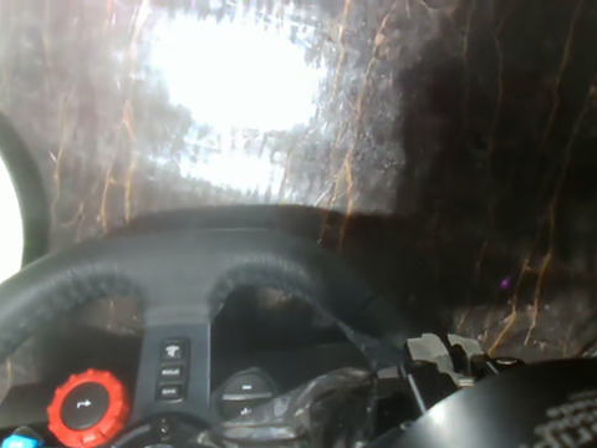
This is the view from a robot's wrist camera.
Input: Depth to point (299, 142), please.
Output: 38.2 centimeters from the camera.
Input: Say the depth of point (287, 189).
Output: Looks like 38.9 centimeters.
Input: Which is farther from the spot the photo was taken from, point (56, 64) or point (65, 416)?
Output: Point (56, 64) is deeper.
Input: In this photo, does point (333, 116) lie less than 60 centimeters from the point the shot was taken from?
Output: Yep
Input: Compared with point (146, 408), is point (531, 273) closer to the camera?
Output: Nope
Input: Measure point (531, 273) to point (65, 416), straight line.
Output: 30.8 centimeters or so.
